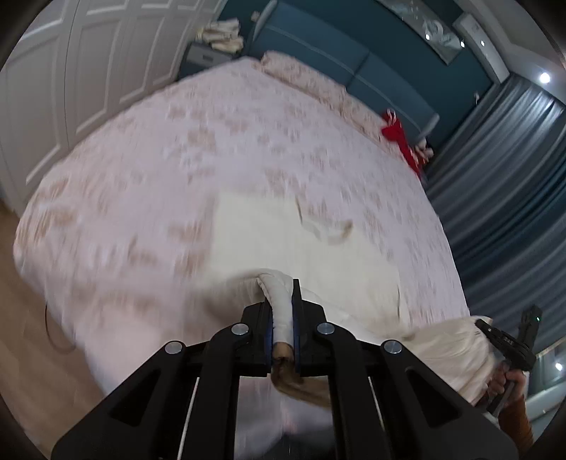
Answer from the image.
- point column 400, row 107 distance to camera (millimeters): 1627
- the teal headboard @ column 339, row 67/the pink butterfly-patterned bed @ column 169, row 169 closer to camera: pink butterfly-patterned bed
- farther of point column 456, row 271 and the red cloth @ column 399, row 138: red cloth @ column 399, row 138
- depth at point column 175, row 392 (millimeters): 44
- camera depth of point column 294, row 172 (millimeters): 659
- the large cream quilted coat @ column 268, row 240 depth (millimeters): 440
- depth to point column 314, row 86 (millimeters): 1325
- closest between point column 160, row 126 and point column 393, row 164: point column 160, row 126
